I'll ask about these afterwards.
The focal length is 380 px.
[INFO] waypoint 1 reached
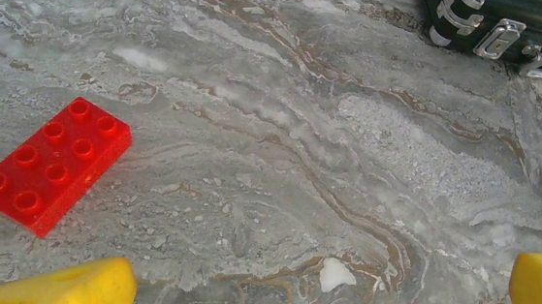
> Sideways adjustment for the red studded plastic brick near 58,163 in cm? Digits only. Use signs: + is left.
+12.2
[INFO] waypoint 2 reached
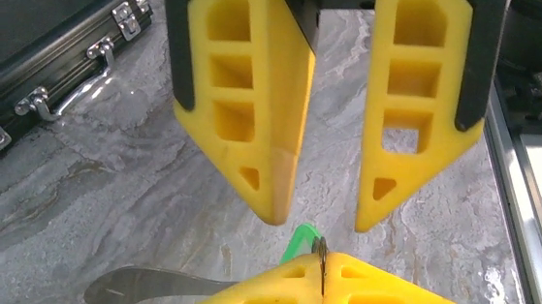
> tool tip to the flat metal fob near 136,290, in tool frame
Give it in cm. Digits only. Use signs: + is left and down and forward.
(+12.5, +13.6, +11.7)
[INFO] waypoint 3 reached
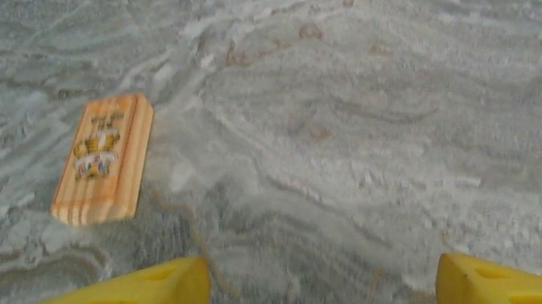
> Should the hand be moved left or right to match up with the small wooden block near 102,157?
left
